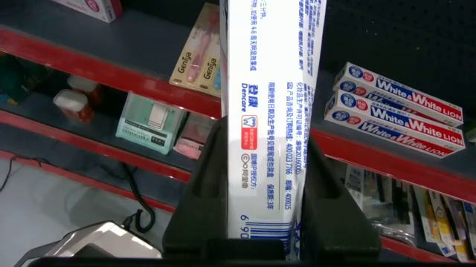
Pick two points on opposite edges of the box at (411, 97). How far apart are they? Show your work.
Actual size ≈ 21.5 cm
Opposite edges: (338, 75), (461, 113)
Size in the image = √((461 − 338)² + (113 − 75)²) = 129 px
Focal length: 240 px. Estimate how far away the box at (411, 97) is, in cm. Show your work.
Depth = focal length × actual size ÷ size in the image = 240 × 21.5 ÷ 129 = 40.0 cm
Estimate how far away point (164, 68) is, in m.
0.41
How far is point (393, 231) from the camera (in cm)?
73.5
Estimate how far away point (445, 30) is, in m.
0.50
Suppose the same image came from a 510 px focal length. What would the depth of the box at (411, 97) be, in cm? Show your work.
Depth = focal length × actual size ÷ size in the image = 510 × 21.5 ÷ 129 = 85.0 cm
